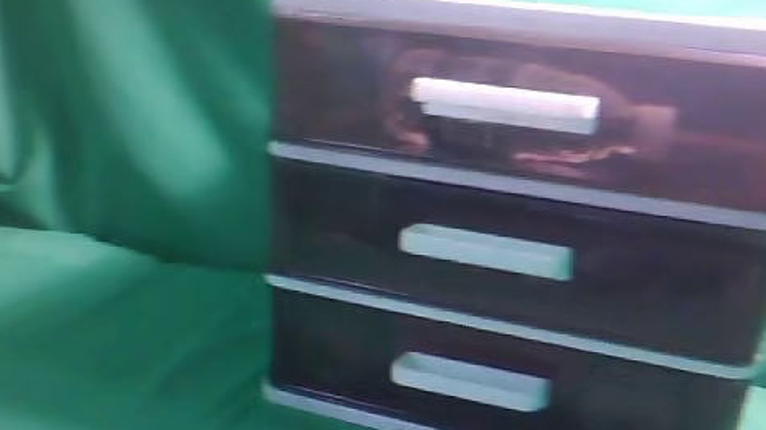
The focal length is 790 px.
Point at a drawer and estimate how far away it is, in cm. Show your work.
Position in the image: (692, 116)
Edge pixels: (546, 177), (560, 8)
Span in the image = √((560 - 546)² + (177 - 8)²) = 170 px
Actual span ≈ 9.1 cm
Distance from the camera = focal length · actual span / span in the image = 790 · 9.1 / 170 = 42.3 cm
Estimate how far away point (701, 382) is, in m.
0.468
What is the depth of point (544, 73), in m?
0.437
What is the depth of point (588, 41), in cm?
42.6
